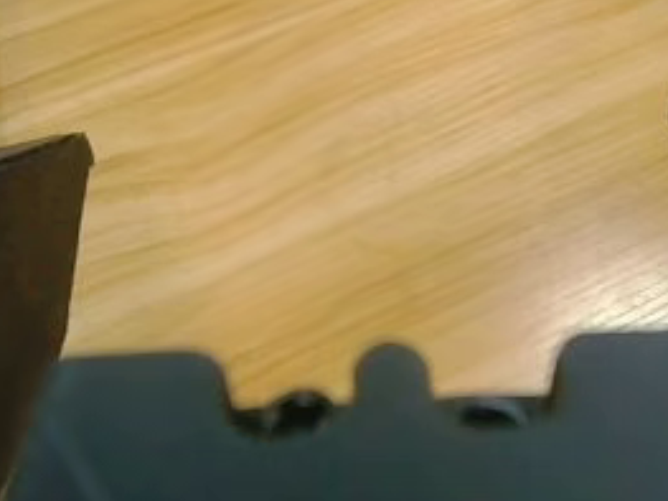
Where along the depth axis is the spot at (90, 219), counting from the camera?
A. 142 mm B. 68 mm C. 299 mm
C.
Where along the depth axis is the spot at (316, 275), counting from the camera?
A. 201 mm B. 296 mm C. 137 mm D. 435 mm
B.
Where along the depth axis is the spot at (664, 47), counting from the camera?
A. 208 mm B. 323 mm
B.
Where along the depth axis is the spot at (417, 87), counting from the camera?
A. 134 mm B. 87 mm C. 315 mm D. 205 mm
C.
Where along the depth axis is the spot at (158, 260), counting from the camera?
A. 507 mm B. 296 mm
B.
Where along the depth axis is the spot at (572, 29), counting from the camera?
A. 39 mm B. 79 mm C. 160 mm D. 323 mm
D.
